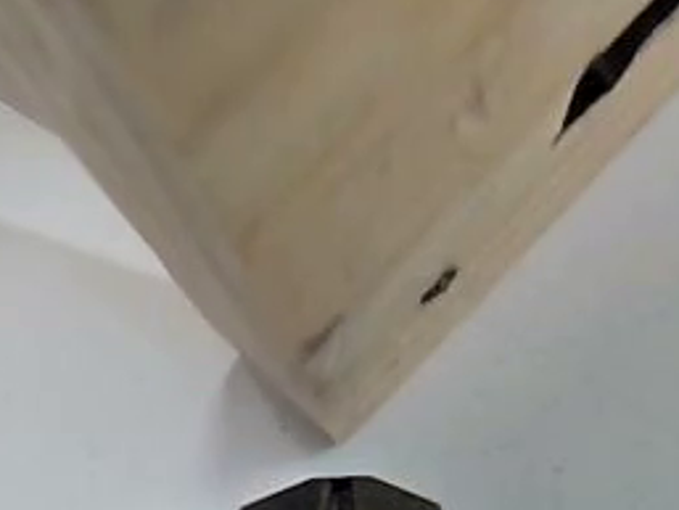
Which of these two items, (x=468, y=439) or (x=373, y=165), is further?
(x=468, y=439)

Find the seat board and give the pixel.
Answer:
(342,72)

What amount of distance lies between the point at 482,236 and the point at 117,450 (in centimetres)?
5.8

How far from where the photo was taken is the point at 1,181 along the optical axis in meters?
0.139

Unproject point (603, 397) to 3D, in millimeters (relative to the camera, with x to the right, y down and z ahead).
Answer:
(34, 18, 102)

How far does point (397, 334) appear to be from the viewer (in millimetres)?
99

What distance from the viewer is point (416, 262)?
3.63 inches

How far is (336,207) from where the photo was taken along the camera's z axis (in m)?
0.074

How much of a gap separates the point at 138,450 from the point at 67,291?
3.0cm

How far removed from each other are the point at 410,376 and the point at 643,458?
3.2 cm

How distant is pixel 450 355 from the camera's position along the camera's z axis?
0.358 feet

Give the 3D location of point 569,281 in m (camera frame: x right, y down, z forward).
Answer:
(0.031, 0.004, 0.112)

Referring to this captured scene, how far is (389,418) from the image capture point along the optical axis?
106mm

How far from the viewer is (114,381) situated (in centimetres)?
11.5

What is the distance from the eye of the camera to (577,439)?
3.93 inches

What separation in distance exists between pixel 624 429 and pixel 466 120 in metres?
0.046
